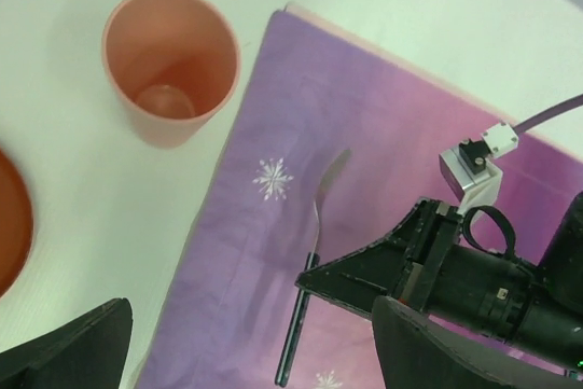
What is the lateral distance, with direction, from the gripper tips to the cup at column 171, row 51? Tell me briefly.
Best guess: 6.4 cm left.
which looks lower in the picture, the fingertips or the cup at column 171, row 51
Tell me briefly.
In the picture, the fingertips appear lower than the cup at column 171, row 51.
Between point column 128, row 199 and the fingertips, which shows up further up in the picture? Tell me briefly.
Point column 128, row 199 is further up in the picture.
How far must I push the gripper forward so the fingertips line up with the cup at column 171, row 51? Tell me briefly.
Looks like 25.7 cm.
